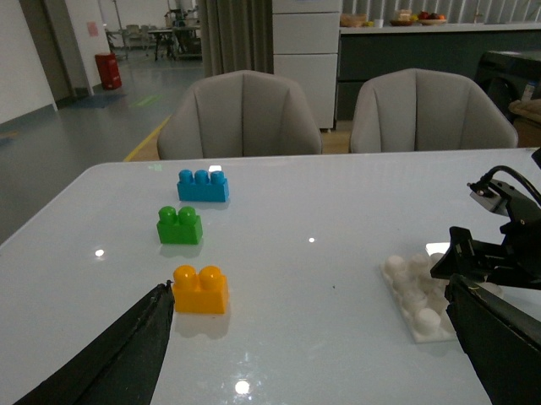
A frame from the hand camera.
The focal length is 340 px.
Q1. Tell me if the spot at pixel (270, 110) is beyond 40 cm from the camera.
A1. yes

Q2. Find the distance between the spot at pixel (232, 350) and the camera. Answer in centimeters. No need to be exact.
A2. 38 cm

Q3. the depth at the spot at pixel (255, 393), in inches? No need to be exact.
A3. 13 in

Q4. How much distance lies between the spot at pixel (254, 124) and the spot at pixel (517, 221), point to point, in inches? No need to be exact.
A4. 31 in

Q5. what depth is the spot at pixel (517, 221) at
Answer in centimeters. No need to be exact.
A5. 34 cm

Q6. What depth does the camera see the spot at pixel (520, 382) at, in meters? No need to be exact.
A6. 0.07 m

